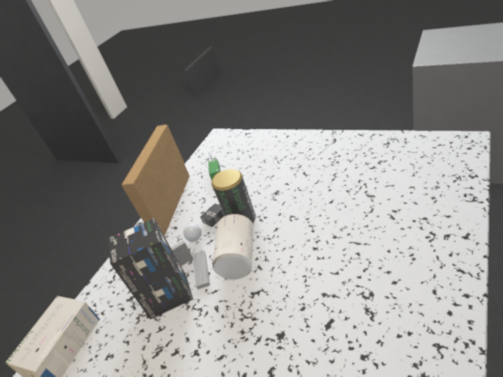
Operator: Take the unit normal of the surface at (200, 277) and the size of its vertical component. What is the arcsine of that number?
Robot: Approximately 90 deg.
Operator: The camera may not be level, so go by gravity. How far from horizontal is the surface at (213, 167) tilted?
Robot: Approximately 1 deg.
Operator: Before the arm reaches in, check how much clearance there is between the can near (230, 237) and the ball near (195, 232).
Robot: Approximately 5.2cm.
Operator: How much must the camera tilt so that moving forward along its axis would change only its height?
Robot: Approximately 53 deg.
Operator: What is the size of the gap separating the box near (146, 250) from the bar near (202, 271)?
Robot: Approximately 1.3cm.
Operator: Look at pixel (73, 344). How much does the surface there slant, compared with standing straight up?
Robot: Approximately 0 deg.
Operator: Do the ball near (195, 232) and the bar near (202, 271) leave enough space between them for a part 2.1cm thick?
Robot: Yes.
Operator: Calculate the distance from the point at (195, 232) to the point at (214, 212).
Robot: Approximately 7.2cm.
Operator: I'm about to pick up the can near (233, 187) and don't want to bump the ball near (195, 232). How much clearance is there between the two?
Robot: Approximately 5.7cm.
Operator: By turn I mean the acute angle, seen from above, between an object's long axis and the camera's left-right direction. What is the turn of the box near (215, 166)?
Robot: Approximately 82 deg.
